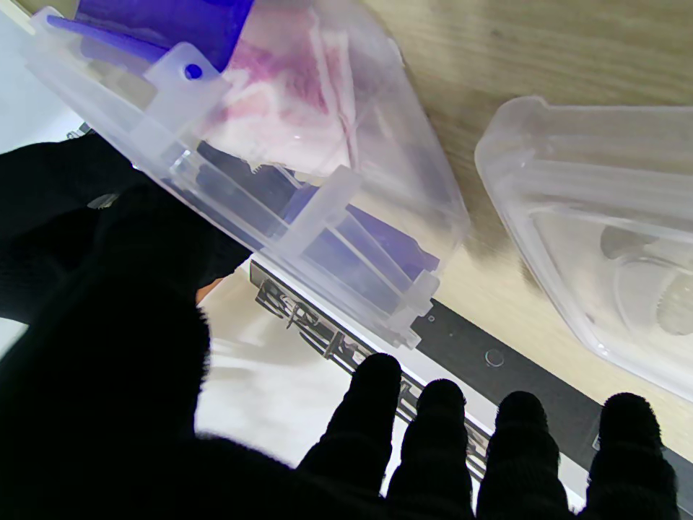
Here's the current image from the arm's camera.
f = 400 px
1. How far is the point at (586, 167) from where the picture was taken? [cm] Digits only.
8.7
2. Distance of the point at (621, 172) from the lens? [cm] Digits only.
8.1
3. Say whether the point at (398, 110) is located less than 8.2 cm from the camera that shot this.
No.
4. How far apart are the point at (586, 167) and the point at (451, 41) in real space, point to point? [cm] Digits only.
4.3
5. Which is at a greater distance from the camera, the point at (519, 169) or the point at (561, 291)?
point at (561, 291)
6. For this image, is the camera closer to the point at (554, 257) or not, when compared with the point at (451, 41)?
No.
